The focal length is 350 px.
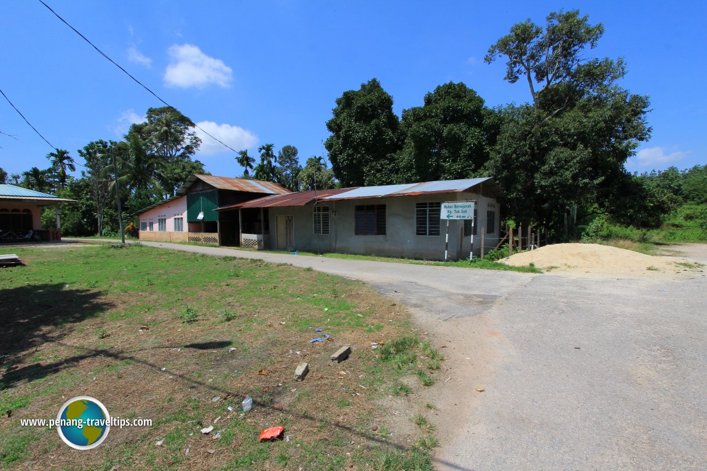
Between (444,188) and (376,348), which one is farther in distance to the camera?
(444,188)

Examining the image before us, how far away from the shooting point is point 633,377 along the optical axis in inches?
160

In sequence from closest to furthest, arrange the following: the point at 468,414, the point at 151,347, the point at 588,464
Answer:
the point at 588,464 < the point at 468,414 < the point at 151,347

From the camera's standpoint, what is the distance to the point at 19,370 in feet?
14.1

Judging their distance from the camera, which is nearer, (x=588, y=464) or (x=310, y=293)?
(x=588, y=464)

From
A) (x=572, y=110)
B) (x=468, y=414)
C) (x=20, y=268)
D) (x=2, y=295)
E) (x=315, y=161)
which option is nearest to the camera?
(x=468, y=414)

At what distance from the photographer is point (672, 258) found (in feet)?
51.7

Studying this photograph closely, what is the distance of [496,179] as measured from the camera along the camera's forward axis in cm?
2070

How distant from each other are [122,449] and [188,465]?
25.2 inches

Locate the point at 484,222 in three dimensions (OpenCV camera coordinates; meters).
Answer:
(7.05, -0.69, 18.62)

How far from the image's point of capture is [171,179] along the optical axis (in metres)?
38.9

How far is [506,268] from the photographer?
44.7 ft

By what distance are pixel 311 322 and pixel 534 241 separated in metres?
18.3

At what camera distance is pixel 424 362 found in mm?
4578

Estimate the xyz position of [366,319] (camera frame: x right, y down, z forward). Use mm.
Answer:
(244, 1546, 6410)

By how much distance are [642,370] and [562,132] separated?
19.0 m

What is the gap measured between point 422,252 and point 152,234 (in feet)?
96.1

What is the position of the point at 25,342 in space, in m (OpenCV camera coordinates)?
(-4.94, 1.62, 5.22)

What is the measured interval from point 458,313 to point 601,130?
743 inches

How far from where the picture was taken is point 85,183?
40125 mm

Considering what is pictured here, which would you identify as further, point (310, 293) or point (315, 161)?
point (315, 161)

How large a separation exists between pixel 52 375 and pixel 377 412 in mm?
3894

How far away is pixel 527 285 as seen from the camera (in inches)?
397
